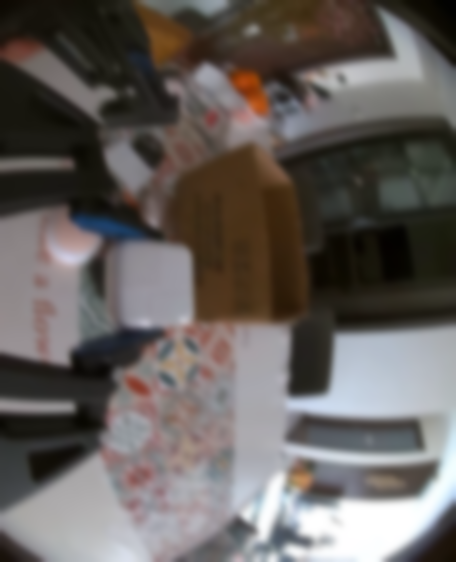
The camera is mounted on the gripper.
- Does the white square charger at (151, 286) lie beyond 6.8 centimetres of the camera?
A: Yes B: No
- A
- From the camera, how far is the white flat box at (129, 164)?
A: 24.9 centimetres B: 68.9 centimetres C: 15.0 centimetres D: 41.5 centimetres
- A
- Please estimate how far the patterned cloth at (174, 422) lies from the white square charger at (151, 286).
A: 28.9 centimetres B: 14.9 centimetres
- A
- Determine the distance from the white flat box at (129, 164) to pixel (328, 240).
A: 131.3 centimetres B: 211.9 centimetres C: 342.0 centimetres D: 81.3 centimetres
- C
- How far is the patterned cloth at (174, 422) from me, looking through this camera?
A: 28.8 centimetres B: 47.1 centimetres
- A
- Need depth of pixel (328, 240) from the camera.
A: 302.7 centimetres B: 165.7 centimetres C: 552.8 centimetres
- A
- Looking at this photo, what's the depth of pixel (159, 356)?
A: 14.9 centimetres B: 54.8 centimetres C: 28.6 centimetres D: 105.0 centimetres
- C
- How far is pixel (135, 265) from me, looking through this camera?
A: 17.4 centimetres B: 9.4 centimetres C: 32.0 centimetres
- B
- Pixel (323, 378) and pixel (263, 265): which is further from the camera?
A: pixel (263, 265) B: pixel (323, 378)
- B
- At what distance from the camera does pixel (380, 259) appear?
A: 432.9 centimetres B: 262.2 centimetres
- B
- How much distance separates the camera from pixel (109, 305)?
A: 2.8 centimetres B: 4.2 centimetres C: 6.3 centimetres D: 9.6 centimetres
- D
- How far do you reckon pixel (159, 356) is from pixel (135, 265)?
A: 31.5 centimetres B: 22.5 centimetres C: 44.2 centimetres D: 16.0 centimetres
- B
